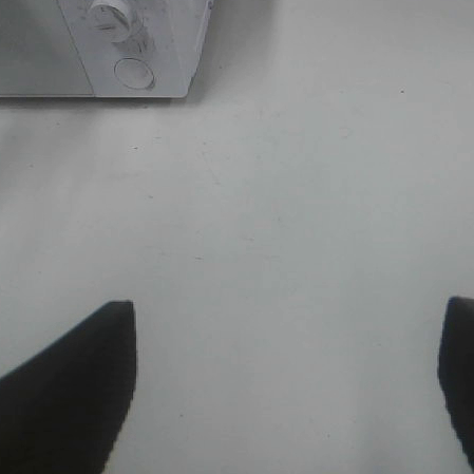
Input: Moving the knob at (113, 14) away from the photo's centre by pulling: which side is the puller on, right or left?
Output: left
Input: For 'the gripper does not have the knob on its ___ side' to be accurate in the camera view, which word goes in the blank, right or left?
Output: right
